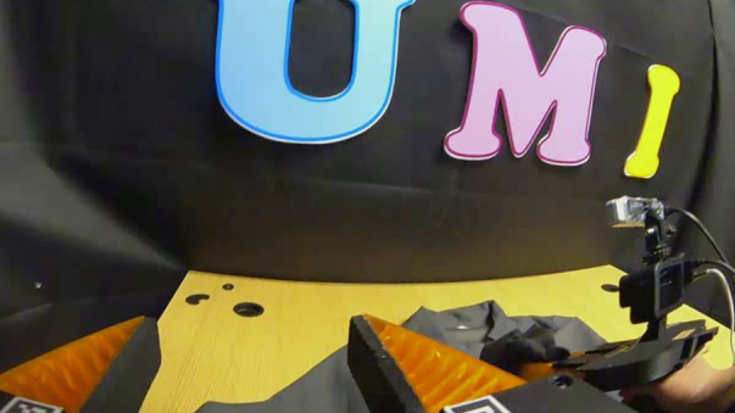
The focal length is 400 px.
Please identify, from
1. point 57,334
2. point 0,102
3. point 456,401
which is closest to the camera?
point 456,401

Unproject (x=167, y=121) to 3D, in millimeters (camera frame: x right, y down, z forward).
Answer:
(-311, -149, 539)

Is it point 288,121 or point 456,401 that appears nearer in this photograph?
point 456,401

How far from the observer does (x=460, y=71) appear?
0.62 m

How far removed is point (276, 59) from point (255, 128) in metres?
0.13

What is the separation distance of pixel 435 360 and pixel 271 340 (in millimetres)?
511

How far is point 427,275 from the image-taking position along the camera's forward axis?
82.0 centimetres

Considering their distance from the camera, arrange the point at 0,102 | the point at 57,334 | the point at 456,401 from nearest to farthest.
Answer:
the point at 456,401 → the point at 0,102 → the point at 57,334

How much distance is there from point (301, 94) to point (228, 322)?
435mm

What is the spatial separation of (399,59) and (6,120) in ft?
2.18

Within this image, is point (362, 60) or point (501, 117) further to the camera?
point (501, 117)

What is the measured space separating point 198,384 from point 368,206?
0.44m

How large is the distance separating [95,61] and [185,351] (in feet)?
1.76

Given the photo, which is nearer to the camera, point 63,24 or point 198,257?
point 63,24

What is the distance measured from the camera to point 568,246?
86.6 cm

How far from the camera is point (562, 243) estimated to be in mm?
854

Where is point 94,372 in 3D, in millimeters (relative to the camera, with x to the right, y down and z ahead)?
(-77, 64, 90)

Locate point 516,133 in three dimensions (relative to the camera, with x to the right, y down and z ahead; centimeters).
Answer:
(28.7, -14.1, 69.1)

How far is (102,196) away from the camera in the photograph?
1.875ft

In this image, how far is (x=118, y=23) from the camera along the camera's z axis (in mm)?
442

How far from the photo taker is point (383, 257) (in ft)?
2.53

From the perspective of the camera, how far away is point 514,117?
0.68 metres

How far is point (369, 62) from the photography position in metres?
0.57
